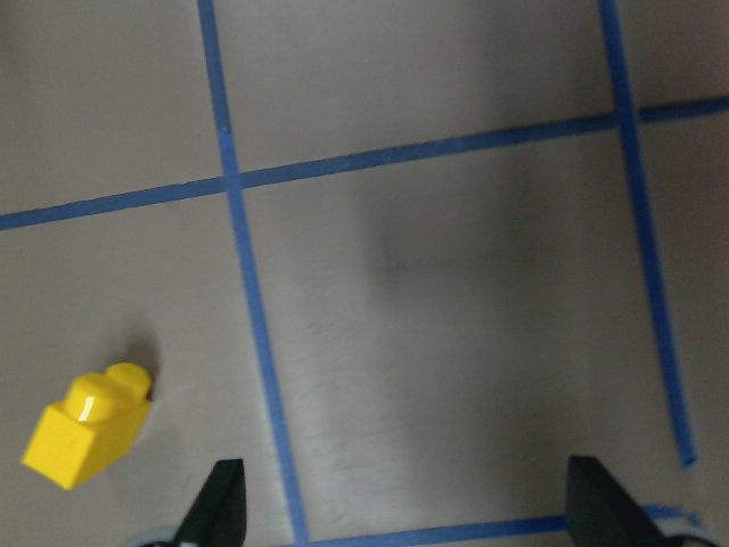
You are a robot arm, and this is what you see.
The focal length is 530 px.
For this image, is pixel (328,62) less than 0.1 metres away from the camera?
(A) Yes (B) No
(B)
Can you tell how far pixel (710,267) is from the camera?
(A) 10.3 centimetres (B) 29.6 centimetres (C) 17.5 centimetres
(B)
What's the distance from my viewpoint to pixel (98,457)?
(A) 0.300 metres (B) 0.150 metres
(A)
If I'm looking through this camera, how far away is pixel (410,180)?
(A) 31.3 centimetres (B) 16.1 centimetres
(A)
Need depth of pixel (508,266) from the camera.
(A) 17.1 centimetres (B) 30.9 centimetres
(B)
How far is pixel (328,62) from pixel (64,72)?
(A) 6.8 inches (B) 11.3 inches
(A)
